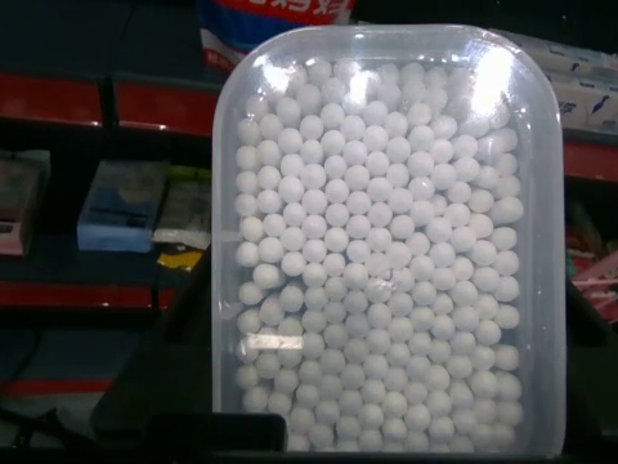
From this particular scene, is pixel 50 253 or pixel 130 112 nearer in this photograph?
pixel 130 112

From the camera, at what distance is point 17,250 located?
2.352ft

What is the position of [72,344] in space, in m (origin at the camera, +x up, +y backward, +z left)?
(-0.272, -1.037, 0.568)

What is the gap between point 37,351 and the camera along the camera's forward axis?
101.8 centimetres

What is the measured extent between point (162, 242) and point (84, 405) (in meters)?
0.56

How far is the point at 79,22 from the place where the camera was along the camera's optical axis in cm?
41.9

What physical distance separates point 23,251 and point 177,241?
0.25 m

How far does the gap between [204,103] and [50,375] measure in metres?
0.91

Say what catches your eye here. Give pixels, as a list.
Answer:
- clear cotton-swab tub (388, 232)

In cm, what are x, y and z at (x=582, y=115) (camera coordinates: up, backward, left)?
(13.1, -45.1, -30.6)

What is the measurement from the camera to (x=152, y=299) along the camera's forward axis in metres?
0.76

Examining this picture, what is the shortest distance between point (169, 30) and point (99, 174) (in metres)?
0.44

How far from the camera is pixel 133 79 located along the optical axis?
0.38 metres

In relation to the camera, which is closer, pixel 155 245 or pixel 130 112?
pixel 130 112

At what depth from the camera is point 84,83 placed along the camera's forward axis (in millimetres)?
378

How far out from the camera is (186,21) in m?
0.45

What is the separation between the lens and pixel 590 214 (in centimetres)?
103.0
